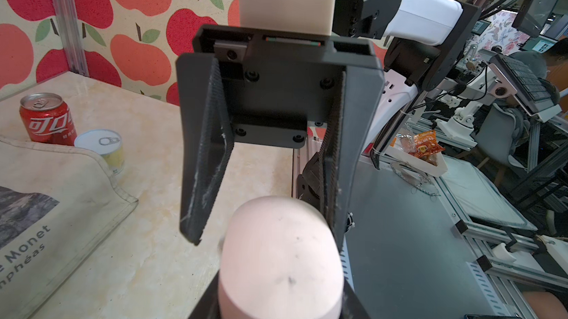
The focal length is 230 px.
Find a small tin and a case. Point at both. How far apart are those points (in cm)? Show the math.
Small tin: pixel (104, 148), depth ≈ 43.8 cm
Case: pixel (279, 265), depth ≈ 7.0 cm
Offset in the image plane ≈ 33.4 cm
Depth offset = 43.8 - 7.0 = 36.8 cm
Distance = sqrt(offset in the image plane^2 + depth offset^2) = sqrt(33.4^2 + 36.8^2) = 49.7 cm
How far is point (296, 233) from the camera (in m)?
0.080
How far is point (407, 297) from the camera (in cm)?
46.2
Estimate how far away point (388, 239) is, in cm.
56.2
